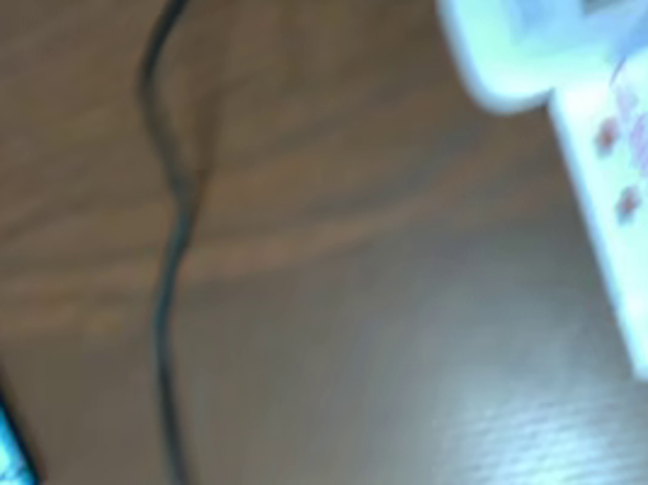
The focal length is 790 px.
- Need depth of the point at column 413, row 105 from the camera. Report lengths in centimetres. Number only.
= 28.9
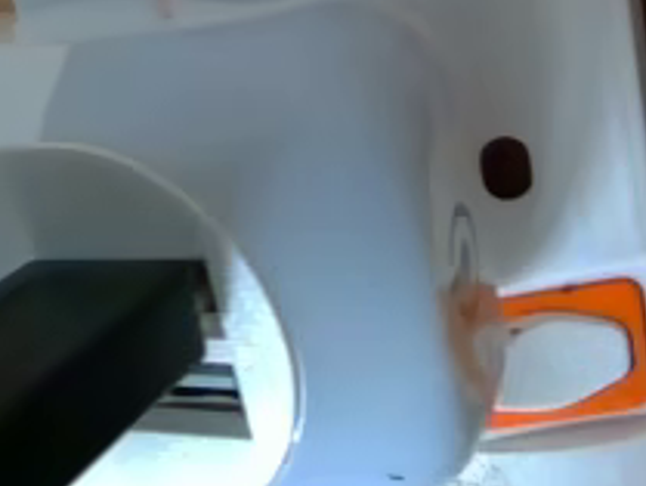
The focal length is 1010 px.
- Need depth of the point at column 601, row 218 from the camera. Report lengths in centimetres. Number only.
= 10.6
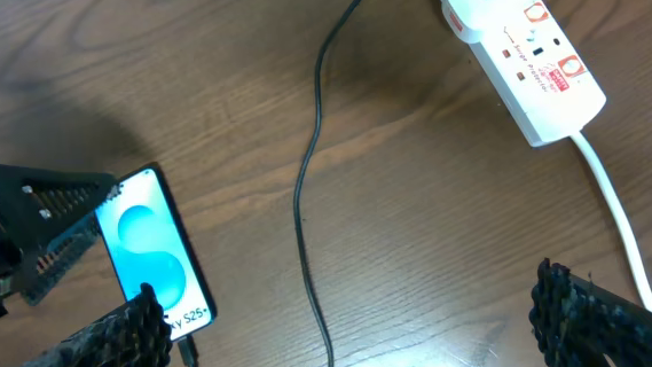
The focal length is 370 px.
- Need depth of the point at column 115, row 209 from the camera. Report lengths in centimetres. Number only.
= 36.0
